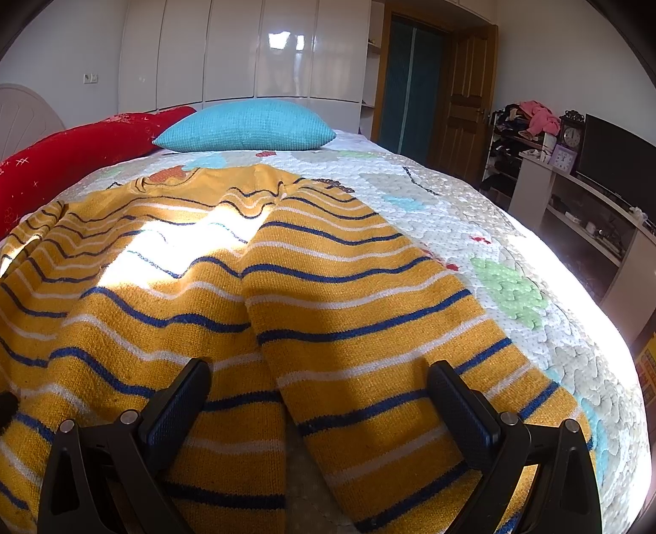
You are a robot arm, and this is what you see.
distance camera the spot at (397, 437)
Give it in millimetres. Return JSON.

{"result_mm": 80}

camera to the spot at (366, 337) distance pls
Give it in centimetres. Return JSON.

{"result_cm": 12.3}

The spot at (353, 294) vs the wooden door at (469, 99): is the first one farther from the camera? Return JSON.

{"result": false}

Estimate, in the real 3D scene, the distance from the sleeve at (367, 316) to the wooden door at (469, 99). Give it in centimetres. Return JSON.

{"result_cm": 291.8}

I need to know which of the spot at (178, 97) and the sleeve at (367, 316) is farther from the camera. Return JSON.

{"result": "spot at (178, 97)"}

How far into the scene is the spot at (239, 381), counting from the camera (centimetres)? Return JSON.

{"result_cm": 9.4}

